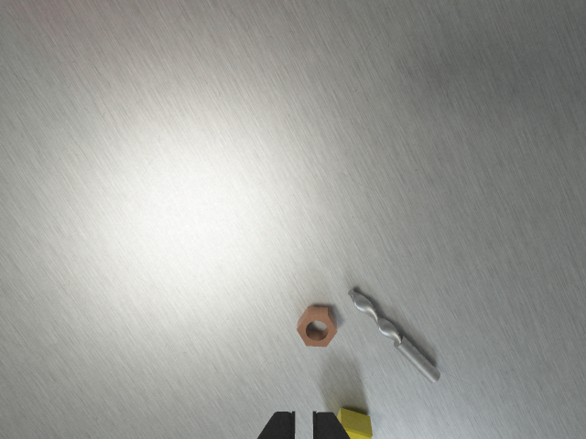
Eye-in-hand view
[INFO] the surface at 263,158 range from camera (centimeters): 33.7
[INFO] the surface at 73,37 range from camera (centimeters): 32.3
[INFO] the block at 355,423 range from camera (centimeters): 37.1
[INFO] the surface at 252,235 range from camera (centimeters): 35.2
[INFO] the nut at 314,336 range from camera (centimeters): 36.3
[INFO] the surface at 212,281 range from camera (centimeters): 36.4
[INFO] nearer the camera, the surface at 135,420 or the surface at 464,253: surface at 464,253
